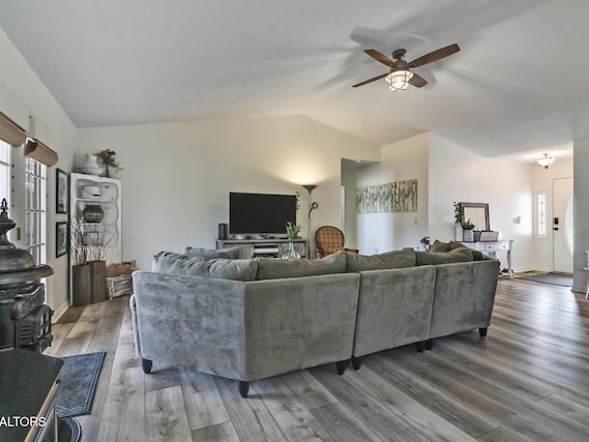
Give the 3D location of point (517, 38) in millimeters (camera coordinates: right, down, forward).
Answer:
(2168, -1780, 3237)

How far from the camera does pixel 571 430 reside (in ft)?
5.91

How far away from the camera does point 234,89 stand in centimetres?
404

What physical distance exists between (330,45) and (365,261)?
218 cm

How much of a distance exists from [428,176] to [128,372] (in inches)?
214

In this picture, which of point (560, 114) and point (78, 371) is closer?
point (78, 371)

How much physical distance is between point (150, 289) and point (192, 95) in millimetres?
2754

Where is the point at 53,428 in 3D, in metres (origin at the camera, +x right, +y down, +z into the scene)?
(-0.83, 0.71, 1.08)

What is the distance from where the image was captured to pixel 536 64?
356cm

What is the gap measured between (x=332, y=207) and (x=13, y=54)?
202 inches

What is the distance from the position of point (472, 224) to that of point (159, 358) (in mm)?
5942

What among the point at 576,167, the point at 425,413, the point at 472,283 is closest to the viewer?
the point at 425,413

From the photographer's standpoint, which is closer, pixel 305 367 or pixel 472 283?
pixel 305 367

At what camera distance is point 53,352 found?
263 cm

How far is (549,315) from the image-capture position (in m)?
3.89

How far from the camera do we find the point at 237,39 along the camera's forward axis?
2.79 m

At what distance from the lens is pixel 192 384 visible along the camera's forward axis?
7.27 ft

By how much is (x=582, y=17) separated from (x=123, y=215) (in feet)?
19.2

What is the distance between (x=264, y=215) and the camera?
5598mm

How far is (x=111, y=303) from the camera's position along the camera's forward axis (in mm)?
4179

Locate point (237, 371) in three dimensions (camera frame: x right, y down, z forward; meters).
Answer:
(-0.37, 0.97, 2.07)

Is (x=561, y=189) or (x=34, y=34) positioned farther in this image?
(x=561, y=189)

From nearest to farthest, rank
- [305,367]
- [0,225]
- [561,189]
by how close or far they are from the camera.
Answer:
[0,225] < [305,367] < [561,189]
